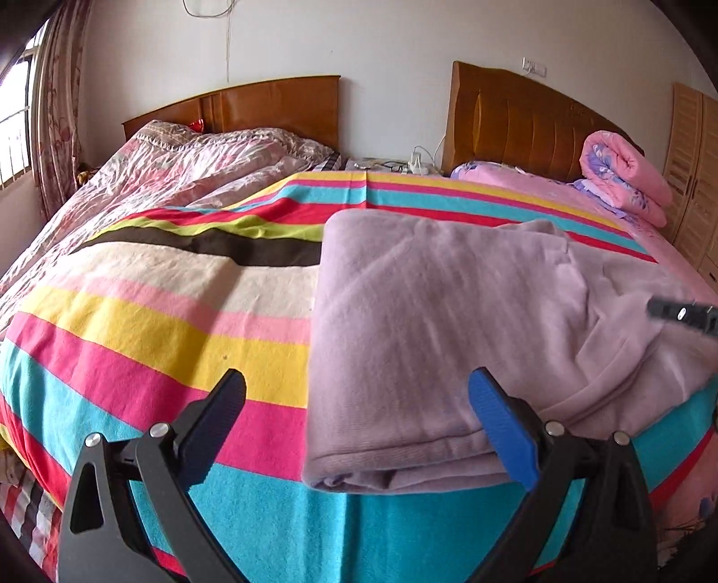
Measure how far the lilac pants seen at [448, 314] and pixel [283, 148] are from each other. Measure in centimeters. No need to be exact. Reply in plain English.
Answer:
About 131 cm apart.
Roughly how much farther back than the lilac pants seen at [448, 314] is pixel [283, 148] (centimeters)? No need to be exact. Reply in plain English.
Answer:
It's 101 cm farther away.
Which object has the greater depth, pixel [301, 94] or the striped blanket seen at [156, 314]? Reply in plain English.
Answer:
Pixel [301, 94] is the more distant one.
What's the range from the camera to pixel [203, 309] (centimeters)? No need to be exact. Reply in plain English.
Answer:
About 19 cm.
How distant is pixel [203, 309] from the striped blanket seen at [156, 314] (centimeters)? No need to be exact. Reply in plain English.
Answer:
Just about 4 cm.
